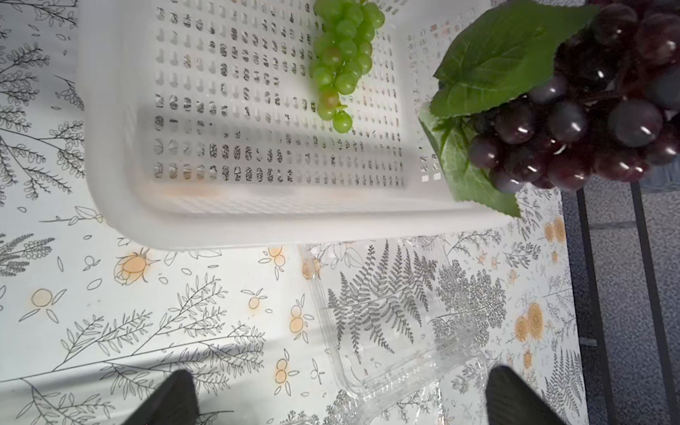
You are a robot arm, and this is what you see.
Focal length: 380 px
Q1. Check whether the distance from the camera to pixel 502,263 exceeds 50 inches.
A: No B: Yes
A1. A

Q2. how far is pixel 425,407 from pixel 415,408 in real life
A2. 0.6 inches

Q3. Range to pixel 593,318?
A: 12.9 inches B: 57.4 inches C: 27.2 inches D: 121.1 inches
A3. C

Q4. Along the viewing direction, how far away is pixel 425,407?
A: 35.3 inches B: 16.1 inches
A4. B

